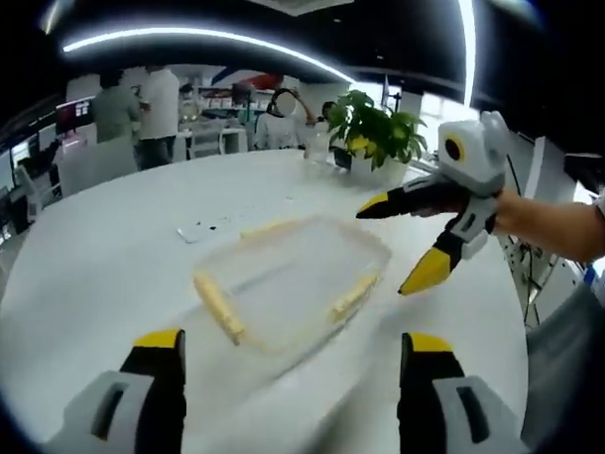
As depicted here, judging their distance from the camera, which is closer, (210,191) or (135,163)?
(210,191)

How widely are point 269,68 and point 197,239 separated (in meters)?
6.702

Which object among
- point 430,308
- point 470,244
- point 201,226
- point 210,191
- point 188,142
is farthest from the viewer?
point 188,142

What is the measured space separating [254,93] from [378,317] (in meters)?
4.712

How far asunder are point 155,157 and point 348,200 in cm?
253.4

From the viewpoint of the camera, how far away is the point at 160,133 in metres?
1.823

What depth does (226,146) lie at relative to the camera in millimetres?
3040

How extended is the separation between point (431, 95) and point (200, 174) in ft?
19.779

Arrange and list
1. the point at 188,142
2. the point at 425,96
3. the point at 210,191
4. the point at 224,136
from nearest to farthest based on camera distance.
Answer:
the point at 210,191
the point at 188,142
the point at 224,136
the point at 425,96

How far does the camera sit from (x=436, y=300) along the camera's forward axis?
246mm

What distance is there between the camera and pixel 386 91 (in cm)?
170.3

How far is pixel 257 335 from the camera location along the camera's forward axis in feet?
0.587

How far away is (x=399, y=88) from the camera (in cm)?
441.5

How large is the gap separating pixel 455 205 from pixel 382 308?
15.5 cm

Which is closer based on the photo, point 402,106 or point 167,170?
point 167,170

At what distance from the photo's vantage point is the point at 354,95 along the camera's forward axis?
627mm

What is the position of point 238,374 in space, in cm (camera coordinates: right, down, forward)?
(-5.4, 12.5, 14.0)

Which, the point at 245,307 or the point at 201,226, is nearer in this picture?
the point at 245,307

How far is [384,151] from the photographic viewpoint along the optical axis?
1.976 feet

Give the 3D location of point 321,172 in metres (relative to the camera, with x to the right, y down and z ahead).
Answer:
(0.073, -0.203, 0.767)

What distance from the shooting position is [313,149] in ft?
2.848

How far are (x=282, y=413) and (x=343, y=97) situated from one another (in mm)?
807

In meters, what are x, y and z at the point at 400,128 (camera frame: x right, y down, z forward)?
(0.315, -0.319, 0.565)
